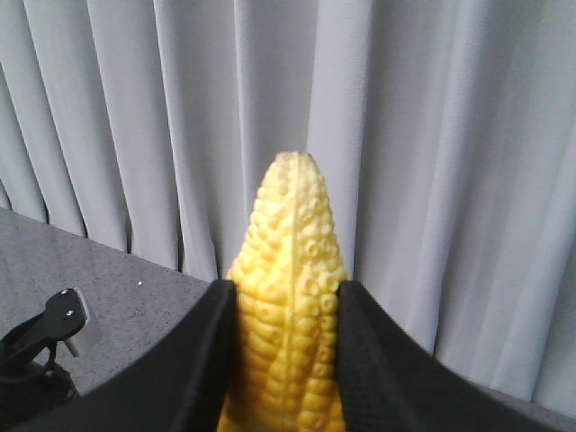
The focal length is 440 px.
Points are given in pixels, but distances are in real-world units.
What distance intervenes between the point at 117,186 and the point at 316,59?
19.75 inches

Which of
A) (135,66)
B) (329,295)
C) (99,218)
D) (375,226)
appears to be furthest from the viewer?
(99,218)

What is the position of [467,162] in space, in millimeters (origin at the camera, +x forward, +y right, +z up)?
(497, 199, 44)

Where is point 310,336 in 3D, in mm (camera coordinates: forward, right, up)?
(87, 4, -26)

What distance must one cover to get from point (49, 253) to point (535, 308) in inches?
33.75

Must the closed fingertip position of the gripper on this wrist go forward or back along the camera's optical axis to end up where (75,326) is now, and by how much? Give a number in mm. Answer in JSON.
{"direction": "forward", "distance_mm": 216}

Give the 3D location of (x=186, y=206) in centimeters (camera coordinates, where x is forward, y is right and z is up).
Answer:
(73.6, -16.7, -0.7)

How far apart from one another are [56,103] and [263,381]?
870mm

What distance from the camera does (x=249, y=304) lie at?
0.10 meters

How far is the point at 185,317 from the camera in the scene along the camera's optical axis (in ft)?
0.30

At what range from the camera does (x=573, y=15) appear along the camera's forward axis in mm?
406

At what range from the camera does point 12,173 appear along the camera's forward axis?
3.290 ft

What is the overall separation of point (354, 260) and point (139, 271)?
1.395 ft

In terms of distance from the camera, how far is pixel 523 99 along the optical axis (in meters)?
0.46

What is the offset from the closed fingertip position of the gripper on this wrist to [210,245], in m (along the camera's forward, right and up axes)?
(0.657, -0.136, -0.045)

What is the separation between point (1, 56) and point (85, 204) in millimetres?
307

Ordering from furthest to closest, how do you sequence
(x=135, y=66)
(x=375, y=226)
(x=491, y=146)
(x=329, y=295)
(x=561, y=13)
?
(x=135, y=66) → (x=375, y=226) → (x=491, y=146) → (x=561, y=13) → (x=329, y=295)

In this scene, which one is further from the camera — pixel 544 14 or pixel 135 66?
pixel 135 66

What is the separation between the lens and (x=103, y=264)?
2.827 ft

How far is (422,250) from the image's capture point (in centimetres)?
56.6

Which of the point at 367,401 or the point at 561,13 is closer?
the point at 367,401

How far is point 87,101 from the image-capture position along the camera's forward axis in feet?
2.52

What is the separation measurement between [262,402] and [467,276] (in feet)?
1.79

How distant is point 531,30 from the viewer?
0.43 metres

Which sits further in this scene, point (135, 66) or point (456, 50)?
point (135, 66)

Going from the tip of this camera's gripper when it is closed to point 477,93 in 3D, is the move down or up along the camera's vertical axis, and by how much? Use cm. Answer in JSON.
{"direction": "up", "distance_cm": 14.0}

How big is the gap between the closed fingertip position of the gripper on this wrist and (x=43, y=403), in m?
0.30
